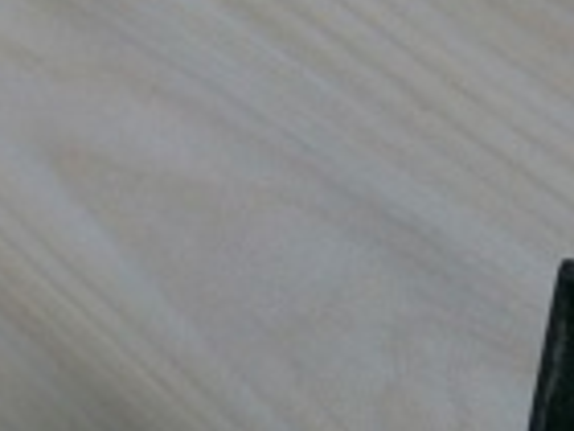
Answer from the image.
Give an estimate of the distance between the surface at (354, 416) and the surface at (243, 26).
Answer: In the real scene, the surface at (354, 416) and the surface at (243, 26) are separated by 83 mm, point to point.
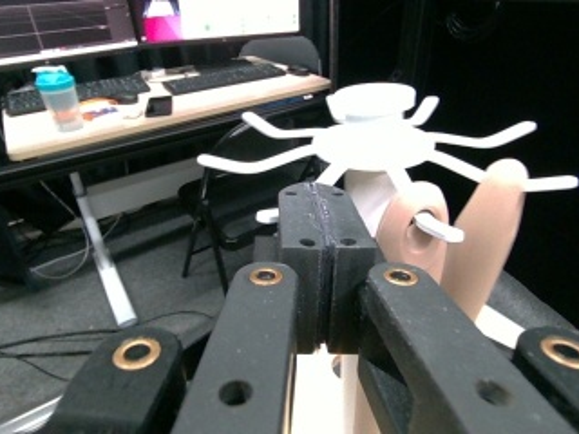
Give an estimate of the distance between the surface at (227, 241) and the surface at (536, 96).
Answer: In the real scene, the surface at (227, 241) and the surface at (536, 96) are separated by 994 mm, point to point.
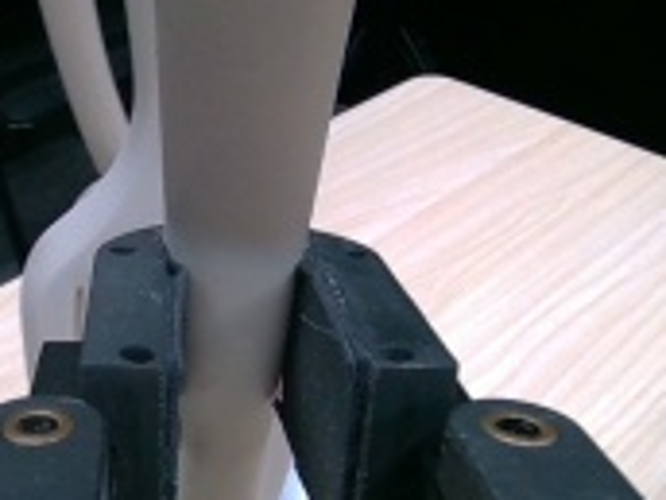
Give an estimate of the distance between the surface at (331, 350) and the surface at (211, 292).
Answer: In the real scene, the surface at (331, 350) and the surface at (211, 292) are separated by 17 mm, point to point.
